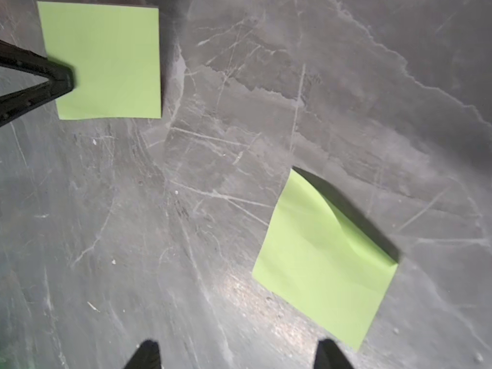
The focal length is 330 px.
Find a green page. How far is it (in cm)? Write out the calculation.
Position in the image: (101, 39)
Edge pixels: (57, 60), (159, 59)
Span in pixels = sqrt((159 - 57)^2 + (60 - 59)^2) = 102 px
Actual span: about 7.0 cm
Distance from the camera = focal length * actual span / span in pixels = 330 * 7.0 / 102 = 22.6 cm
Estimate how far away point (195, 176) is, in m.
0.24
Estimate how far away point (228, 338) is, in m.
0.23
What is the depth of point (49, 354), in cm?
34.2
